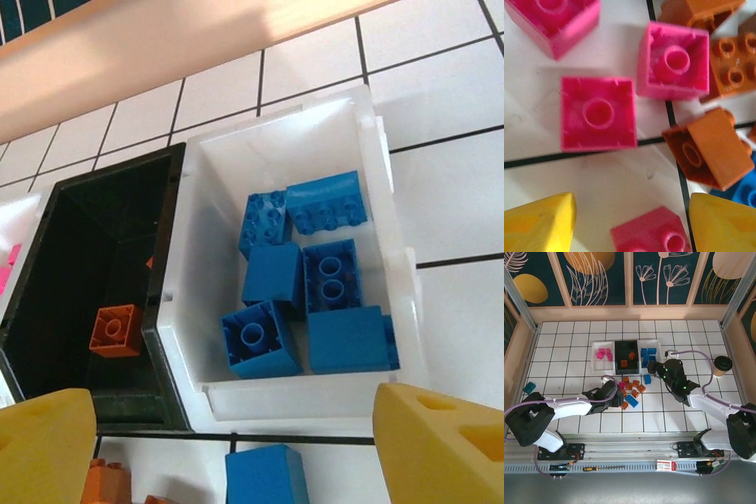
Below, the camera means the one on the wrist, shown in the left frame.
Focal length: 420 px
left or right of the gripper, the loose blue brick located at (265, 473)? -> right
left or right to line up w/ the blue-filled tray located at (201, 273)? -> left
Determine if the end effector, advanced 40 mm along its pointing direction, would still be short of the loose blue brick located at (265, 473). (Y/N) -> Y
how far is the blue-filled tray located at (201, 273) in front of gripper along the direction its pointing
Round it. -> 15 cm
